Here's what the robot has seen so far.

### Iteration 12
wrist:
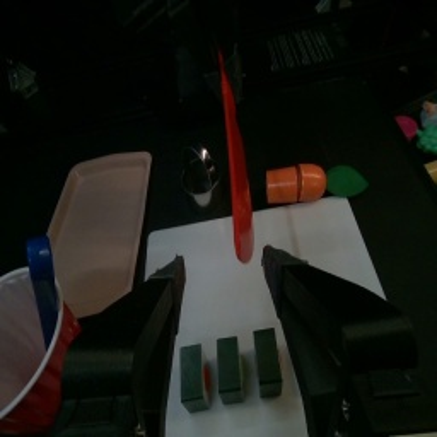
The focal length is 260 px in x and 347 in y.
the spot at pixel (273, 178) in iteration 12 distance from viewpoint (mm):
334

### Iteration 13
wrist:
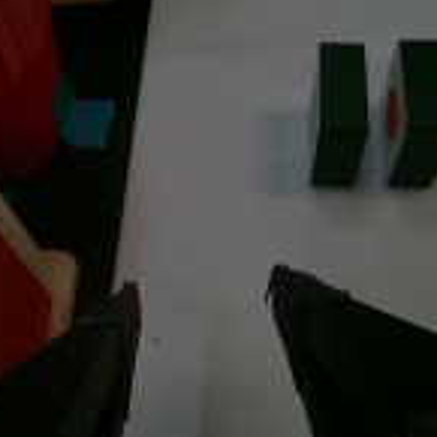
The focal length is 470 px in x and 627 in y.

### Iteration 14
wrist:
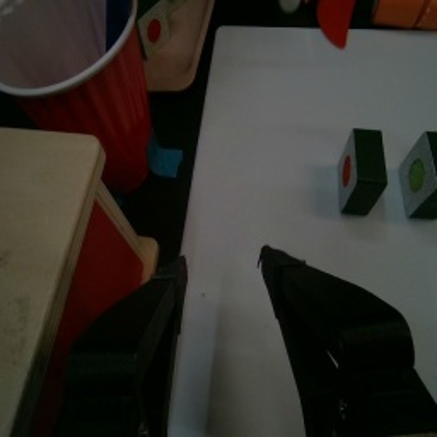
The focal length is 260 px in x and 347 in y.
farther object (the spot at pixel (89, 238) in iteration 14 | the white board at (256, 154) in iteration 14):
white board at (256, 154) in iteration 14
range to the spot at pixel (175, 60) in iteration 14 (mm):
283
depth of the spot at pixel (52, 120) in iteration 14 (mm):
151
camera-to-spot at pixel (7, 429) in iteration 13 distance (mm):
73
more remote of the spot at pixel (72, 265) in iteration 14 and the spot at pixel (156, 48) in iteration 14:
spot at pixel (156, 48) in iteration 14
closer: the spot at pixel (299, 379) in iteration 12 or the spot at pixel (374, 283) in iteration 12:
spot at pixel (299, 379) in iteration 12
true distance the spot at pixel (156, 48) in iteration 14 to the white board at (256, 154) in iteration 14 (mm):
153
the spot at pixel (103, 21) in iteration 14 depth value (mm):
197
